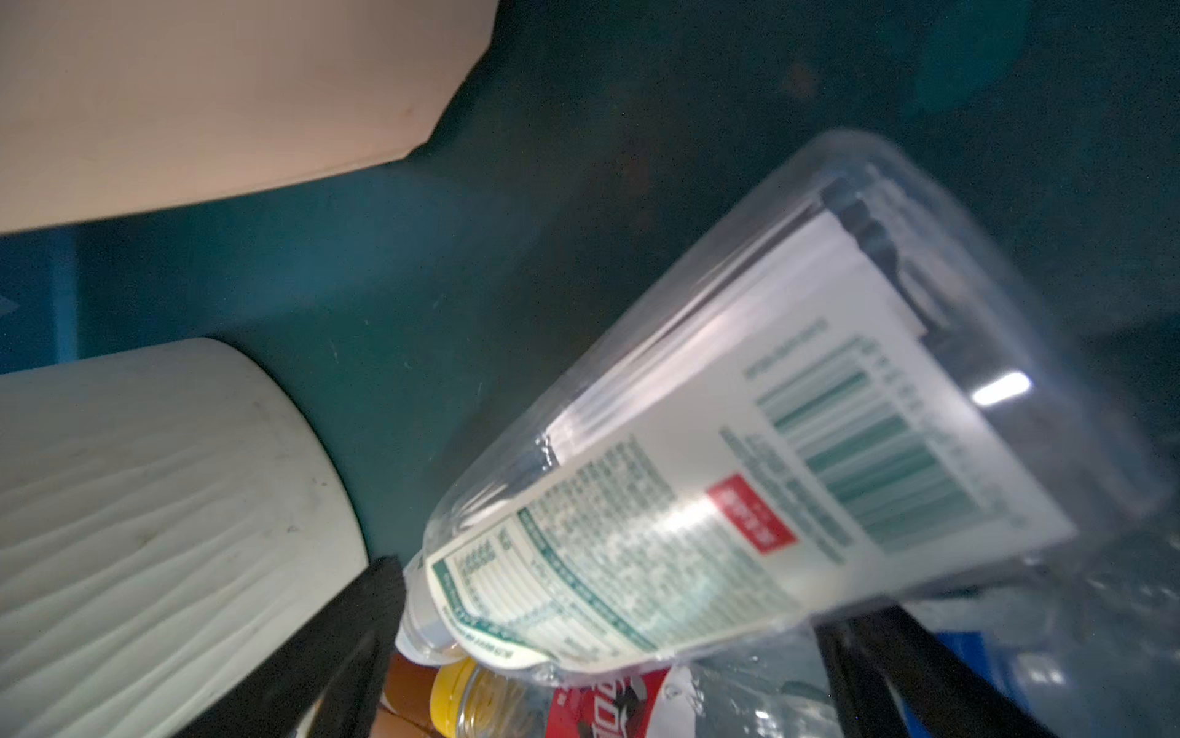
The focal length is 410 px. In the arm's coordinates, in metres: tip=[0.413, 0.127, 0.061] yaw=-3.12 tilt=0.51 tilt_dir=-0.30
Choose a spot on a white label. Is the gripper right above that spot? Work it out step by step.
White label: pixel (661, 567)
Spot straight below the gripper: (587, 574)
Error right in the picture ≈ 0.019 m
Error up in the picture ≈ 0.019 m
Picture right, in the arm's axes = (cos(yaw), sin(yaw)) = (cos(-3.12), sin(-3.12)) = (-1.000, -0.022)
Picture up, in the arm's axes = (-sin(yaw), cos(yaw)) = (0.022, -1.000)
Move = error right × picture right + error up × picture up = 0.019 × (-1.000, -0.022) + 0.019 × (0.022, -1.000) = (-0.019, -0.019) m
Goal = tip + move = (0.413, 0.127) + (-0.019, -0.019) = (0.394, 0.108) m
Distance to move = √((-0.019)² + (-0.019)²) = 0.027 m
Lined up (within 0.02 m)? 0.027 ≥ 0.02, so no
